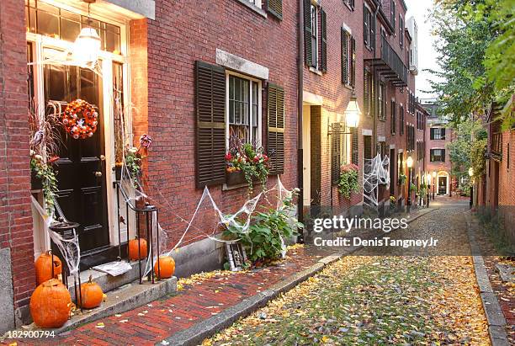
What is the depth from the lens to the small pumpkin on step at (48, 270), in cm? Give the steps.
Edges: (49, 251), (37, 285)
Physical span parallel to the image plane ≈ 35.6 cm
Span in pixels = sqrt((49 - 37)^2 + (285 - 251)^2) = 36 px
Focal length ≈ 500 px
Depth = focal length * physical span / span in pixels = 500 * 35.6 / 36 = 494.4 cm
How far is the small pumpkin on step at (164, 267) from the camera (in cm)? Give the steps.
Edges: (164, 255), (164, 279)
Physical span parallel to the image plane ≈ 29.8 cm
Span in pixels = 279 - 255 = 24 px
Depth = focal length * physical span / span in pixels = 500 * 29.8 / 24 = 620.8 cm
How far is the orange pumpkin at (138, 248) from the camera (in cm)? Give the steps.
Edges: (135, 237), (135, 261)
Physical span parallel to the image plane ≈ 28.9 cm
Span in pixels = 261 - 237 = 24 px
Depth = focal length * physical span / span in pixels = 500 * 28.9 / 24 = 602.1 cm
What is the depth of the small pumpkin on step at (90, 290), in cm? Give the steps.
Edges: (91, 275), (91, 309)
Physical span parallel to the image plane ≈ 33.8 cm
Span in pixels = 309 - 275 = 34 px
Depth = focal length * physical span / span in pixels = 500 * 33.8 / 34 = 497.1 cm
